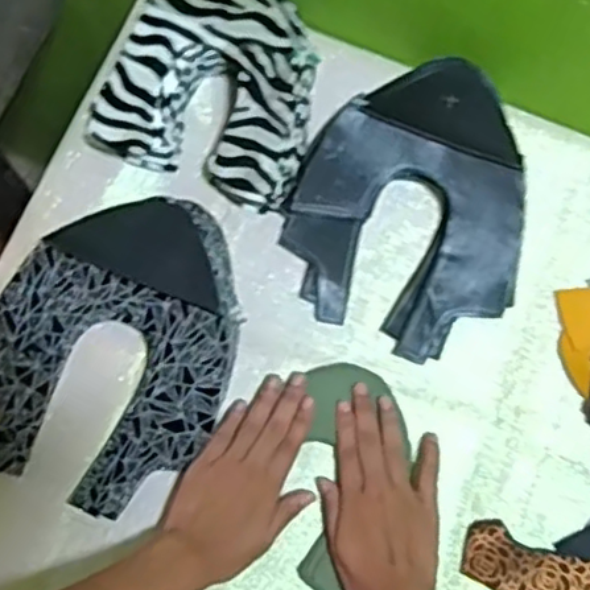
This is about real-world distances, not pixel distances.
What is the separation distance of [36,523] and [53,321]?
15.4 centimetres

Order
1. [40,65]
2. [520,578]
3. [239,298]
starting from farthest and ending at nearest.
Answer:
1. [40,65]
2. [239,298]
3. [520,578]

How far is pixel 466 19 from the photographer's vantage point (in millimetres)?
652

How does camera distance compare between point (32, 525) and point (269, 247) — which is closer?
point (32, 525)

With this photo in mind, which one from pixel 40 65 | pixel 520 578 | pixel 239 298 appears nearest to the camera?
pixel 520 578

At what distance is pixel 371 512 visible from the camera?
1.925 ft

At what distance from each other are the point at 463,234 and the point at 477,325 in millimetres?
75

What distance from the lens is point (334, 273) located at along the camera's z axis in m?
0.675

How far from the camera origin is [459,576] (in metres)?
0.617

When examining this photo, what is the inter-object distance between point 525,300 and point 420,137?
15.9 cm

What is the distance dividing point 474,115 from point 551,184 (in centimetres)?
10.1

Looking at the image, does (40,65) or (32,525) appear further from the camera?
(40,65)

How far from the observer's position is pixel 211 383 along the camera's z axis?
631 mm

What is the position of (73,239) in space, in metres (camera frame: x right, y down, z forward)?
(-0.167, -0.041, 0.627)

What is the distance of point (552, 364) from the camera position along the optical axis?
2.179 feet

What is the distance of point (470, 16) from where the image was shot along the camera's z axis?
0.647 metres

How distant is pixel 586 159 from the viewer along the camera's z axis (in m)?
0.712

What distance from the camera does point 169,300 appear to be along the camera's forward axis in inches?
24.78

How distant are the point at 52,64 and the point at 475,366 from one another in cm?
70.2

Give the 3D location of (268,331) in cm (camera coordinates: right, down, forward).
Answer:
(-2.2, 3.0, 67.3)

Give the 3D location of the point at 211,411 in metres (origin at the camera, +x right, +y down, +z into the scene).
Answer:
(-0.064, 0.090, 0.631)

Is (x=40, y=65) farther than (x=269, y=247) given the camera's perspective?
Yes

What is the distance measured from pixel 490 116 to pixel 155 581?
43.0 centimetres
